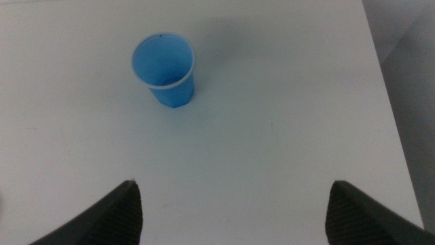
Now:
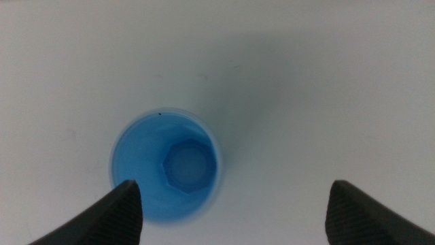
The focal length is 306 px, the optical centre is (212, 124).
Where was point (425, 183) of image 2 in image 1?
[316, 97]
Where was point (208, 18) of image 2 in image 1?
[188, 13]
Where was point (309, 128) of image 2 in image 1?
[248, 70]
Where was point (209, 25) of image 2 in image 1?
[189, 17]
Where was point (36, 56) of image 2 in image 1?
[77, 33]
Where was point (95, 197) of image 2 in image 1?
[110, 110]
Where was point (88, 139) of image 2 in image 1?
[108, 78]
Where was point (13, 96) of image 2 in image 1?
[60, 55]
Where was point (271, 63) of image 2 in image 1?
[226, 36]
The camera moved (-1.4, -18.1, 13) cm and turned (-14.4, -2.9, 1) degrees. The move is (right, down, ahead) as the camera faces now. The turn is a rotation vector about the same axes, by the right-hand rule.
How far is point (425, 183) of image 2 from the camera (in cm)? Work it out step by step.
Same point in image 1: (316, 97)
Lens distortion: small
Corrected for the turn = (316, 97) rotated by (14.4, 2.9, -1) degrees = (339, 12)
Parallax in y = 12 - 183 = -171 px
Pixels from centre = 12 - 124 = -112 px
Depth = (focal length · move down - pixels from centre · move ahead) / parallax = (306 · (-18.1) - (-112) · 13) / (-171) = (-5538.6 - (-1456)) / (-171) = -4082.6 / (-171) = 23.9 cm
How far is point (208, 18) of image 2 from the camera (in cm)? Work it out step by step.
Same point in image 1: (188, 13)
Lens distortion: small
Corrected for the turn = (188, 13) rotated by (14.4, 2.9, -1) degrees = (198, -84)
Parallax in y = -84 - 18 = -102 px
Pixels from centre = -84 - 124 = -208 px
Depth = (focal length · move down - pixels from centre · move ahead) / parallax = (306 · (-18.1) - (-208) · 13) / (-102) = (-5538.6 - (-2704)) / (-102) = -2834.6 / (-102) = 27.8 cm
